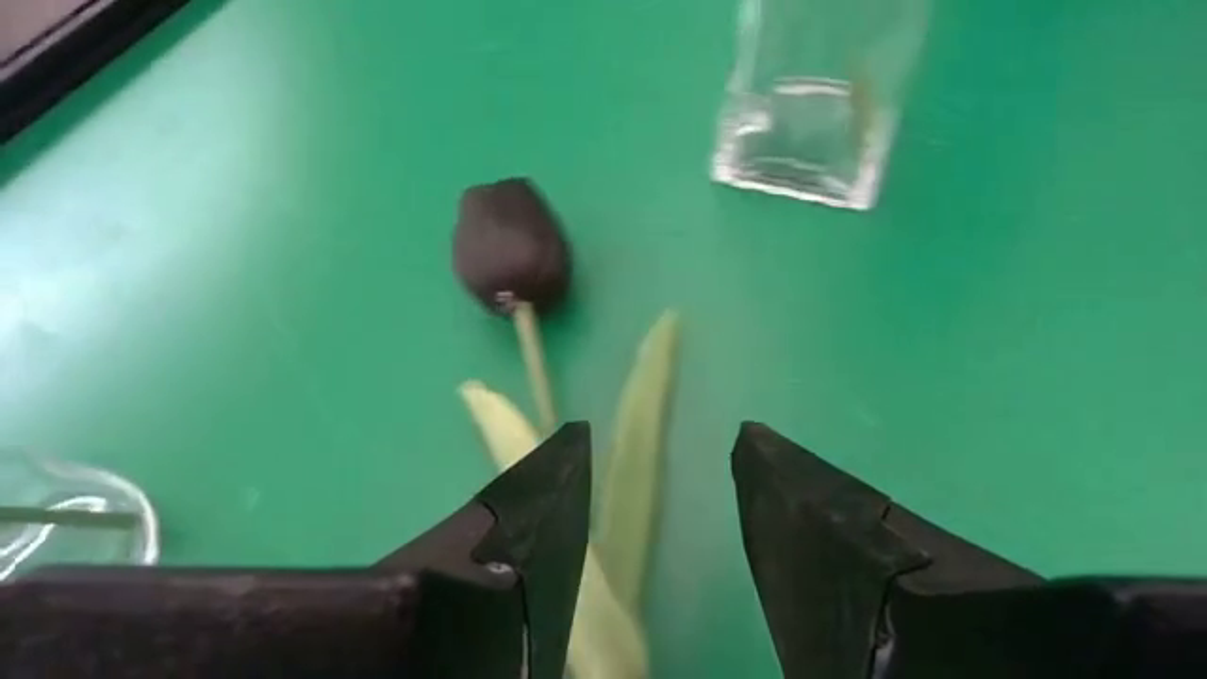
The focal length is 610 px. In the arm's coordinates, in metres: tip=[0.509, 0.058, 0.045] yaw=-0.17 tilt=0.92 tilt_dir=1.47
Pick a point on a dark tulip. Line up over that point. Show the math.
Dark tulip: pixel (510, 246)
Going straight down, the gripper lands at: (668, 527)
Gap right in the image ≈ -0.039 m
Gap up in the image ≈ 0.070 m
Image right, in the arm's axes = (cos(yaw), sin(yaw)) = (cos(-0.17), sin(-0.17)) = (0.986, -0.169)
Image up, in the arm's axes = (-sin(yaw), cos(yaw)) = (0.169, 0.986)
Move = gap right · image right + gap up · image up = -0.039 · (0.986, -0.169) + 0.070 · (0.169, 0.986) = (-0.027, 0.076) m
Goal = tip + move = (0.509, 0.058) + (-0.027, 0.076) = (0.482, 0.134) m
Distance to move = √((-0.027)² + 0.076²) = 0.081 m
Lined up before moving (within 0.02 m)? 0.081 ≥ 0.02, so no
